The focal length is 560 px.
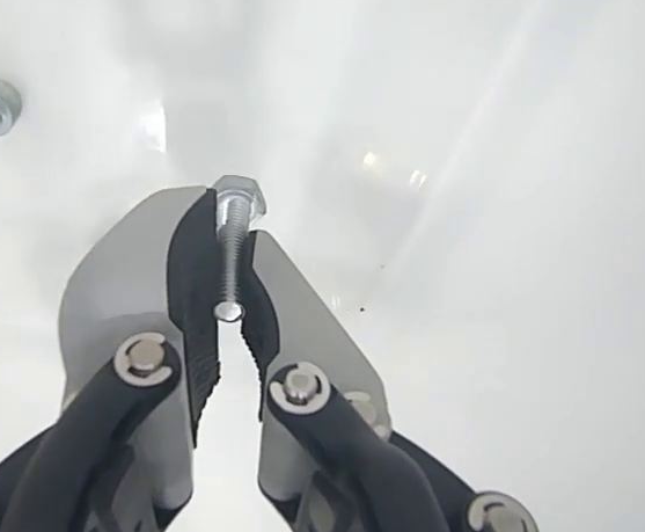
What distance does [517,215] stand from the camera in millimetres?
171

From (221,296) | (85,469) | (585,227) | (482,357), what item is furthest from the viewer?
(482,357)

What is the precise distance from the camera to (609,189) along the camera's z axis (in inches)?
6.71

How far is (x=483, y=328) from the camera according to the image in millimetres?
205

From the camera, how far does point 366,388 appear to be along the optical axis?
0.316 feet

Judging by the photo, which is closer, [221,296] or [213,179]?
[221,296]

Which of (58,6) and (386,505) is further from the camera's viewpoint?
(58,6)

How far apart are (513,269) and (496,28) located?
80 millimetres

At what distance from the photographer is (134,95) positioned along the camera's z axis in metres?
0.13

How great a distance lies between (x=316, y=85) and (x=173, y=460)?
3.64 inches

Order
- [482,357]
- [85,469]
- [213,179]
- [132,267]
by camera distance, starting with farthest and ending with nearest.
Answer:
[482,357] → [213,179] → [132,267] → [85,469]

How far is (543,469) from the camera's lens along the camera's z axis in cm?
29.3

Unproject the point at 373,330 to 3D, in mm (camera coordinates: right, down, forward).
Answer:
(17, 22, 198)

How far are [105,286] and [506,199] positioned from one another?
0.12 metres

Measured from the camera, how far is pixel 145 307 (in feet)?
0.32

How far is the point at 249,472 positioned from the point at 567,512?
0.641ft

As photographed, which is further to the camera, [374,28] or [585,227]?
[585,227]

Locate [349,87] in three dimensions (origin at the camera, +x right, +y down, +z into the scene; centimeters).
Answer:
(0.7, -4.4, 13.8)

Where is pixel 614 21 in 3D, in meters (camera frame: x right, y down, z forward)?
(0.067, -0.056, 0.135)

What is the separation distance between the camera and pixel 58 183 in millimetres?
143

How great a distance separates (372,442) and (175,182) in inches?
3.68

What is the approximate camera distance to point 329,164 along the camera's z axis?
152 mm
